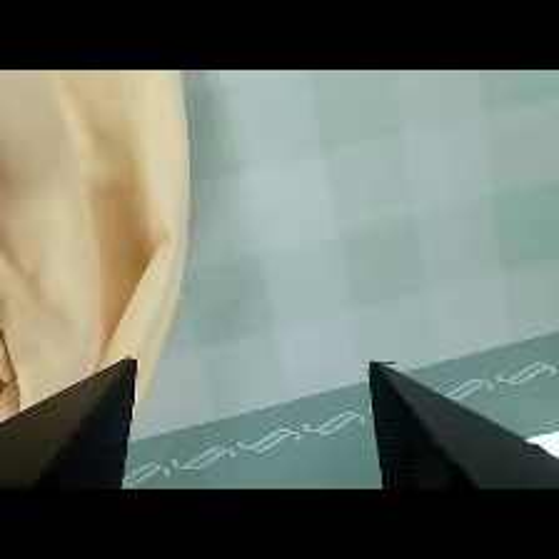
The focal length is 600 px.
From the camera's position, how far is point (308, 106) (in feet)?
0.889

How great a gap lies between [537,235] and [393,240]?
0.074 m

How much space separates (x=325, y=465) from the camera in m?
0.312

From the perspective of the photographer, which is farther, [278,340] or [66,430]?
[278,340]

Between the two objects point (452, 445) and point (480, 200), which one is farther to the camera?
point (480, 200)

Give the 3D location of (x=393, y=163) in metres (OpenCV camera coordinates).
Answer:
(0.062, -0.059, 0.281)

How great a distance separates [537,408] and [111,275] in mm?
230

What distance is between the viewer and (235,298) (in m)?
0.287

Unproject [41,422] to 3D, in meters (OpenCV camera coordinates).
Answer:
(-0.033, 0.020, 0.091)

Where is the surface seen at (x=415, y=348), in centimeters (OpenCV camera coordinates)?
(7.8, 3.0, 30.3)

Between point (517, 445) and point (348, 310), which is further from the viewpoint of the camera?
point (348, 310)

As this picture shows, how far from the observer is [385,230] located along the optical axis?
0.288m

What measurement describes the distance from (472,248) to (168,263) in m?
0.148

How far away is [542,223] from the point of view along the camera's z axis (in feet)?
0.968

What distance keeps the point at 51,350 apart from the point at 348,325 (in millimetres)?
143

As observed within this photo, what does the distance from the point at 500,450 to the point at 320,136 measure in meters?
0.213

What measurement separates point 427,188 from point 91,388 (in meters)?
0.221

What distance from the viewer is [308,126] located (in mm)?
273

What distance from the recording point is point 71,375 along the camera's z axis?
0.934 ft

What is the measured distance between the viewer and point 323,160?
0.277 meters

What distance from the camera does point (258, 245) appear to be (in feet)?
0.927
